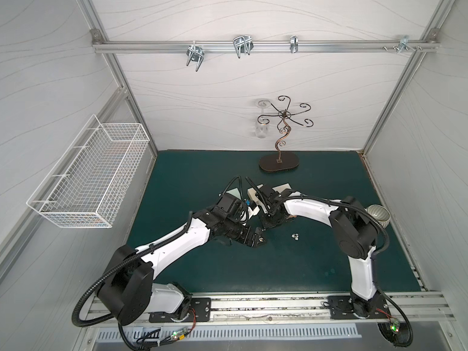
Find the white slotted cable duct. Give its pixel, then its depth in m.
(343, 331), 0.717 m
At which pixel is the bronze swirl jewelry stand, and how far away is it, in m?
(285, 123), 0.988 m
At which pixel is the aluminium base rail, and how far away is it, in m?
(394, 307), 0.726 m
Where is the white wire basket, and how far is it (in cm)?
(113, 161), 76.0 cm
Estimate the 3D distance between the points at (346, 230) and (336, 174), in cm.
68.4
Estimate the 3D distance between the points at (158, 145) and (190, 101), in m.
0.360
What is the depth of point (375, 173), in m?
1.209
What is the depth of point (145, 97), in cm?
101.3
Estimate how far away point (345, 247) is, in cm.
54.2
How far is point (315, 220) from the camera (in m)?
0.631
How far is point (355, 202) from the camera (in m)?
0.555
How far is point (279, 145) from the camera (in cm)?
108.9
